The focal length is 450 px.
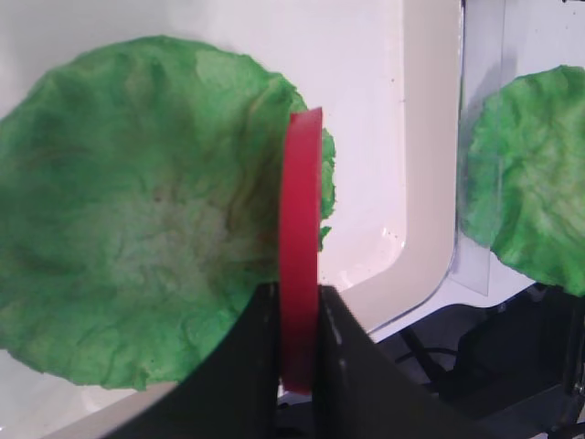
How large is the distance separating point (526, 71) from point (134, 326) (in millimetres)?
239

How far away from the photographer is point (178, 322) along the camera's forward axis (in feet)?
0.52

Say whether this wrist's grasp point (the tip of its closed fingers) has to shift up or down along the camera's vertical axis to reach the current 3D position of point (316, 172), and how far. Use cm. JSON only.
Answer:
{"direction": "up", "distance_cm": 3.4}

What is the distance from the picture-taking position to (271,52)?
0.17 meters

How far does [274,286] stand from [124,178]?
0.06 m

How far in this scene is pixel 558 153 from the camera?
0.22 m

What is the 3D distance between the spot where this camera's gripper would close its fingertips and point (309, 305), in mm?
28

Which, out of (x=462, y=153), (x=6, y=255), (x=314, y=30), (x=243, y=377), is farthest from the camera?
(x=462, y=153)

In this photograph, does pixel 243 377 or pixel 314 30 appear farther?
pixel 314 30

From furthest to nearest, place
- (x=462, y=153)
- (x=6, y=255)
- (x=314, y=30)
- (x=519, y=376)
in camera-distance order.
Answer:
(x=519, y=376)
(x=462, y=153)
(x=314, y=30)
(x=6, y=255)

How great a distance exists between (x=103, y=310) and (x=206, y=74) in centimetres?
8.1

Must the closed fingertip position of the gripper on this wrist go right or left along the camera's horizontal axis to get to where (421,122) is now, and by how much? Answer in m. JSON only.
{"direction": "right", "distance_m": 0.059}

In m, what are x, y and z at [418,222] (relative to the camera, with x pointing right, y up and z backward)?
(0.065, -0.012, -0.233)

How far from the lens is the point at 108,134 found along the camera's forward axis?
0.13 m

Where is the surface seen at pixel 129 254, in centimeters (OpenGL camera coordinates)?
(-5.2, -1.8, -14.2)

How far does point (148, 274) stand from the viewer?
0.484ft

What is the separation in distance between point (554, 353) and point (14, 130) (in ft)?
1.37

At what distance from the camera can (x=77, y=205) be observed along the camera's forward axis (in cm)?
13.0

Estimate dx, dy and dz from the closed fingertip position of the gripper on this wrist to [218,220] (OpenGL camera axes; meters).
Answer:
(-0.027, 0.021, -0.033)

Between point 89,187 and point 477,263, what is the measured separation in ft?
0.66

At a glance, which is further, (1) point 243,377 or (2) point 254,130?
(2) point 254,130

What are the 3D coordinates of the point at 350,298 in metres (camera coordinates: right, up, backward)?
(0.029, -0.050, -0.224)

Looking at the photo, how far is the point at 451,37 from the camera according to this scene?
0.19 meters

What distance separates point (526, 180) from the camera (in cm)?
23.4

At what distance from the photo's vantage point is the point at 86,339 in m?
0.14

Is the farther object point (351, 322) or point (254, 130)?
point (254, 130)
